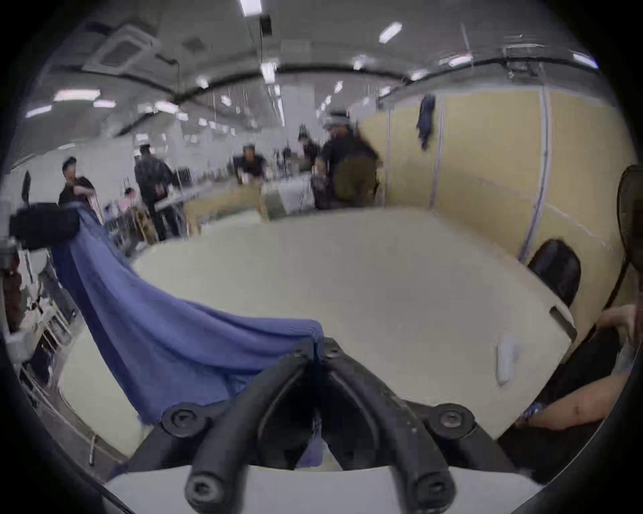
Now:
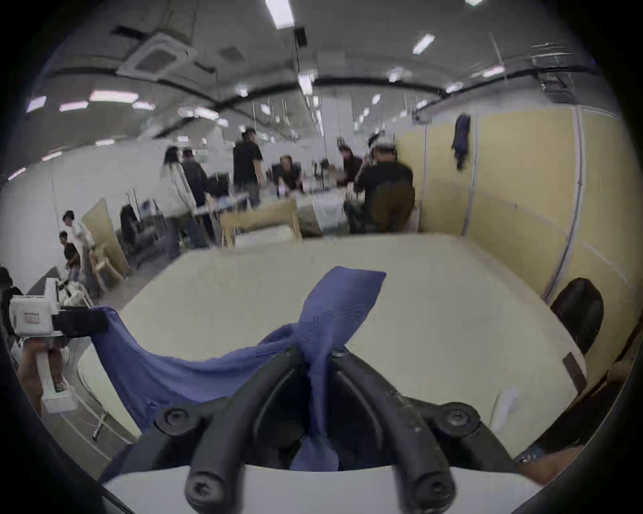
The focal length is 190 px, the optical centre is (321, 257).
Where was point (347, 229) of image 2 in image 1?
[313, 209]
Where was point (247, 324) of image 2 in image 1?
[222, 306]
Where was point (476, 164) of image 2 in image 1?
[441, 141]
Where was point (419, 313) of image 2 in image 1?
[399, 276]
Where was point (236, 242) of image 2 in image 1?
[202, 230]
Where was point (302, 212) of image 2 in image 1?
[267, 197]
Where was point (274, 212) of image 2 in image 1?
[240, 195]
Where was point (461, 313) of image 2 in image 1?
[441, 273]
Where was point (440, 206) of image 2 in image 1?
[405, 185]
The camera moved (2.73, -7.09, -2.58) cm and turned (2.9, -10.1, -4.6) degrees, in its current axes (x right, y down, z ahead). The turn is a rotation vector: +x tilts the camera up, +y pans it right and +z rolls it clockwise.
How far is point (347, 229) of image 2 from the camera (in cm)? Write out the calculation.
Match in image 1: (313, 209)
Lens distortion: small
With the camera's turn undone = (313, 209) rotated by (-2.9, 10.1, 4.6) degrees = (350, 220)
Disparity in y = 220 − 229 = -9 px, too small to triangulate
Estimated depth ≈ 218.3 cm
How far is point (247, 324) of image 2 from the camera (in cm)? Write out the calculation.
Match in image 1: (222, 306)
Lens distortion: too large to triangulate
Estimated depth ≈ 58.9 cm
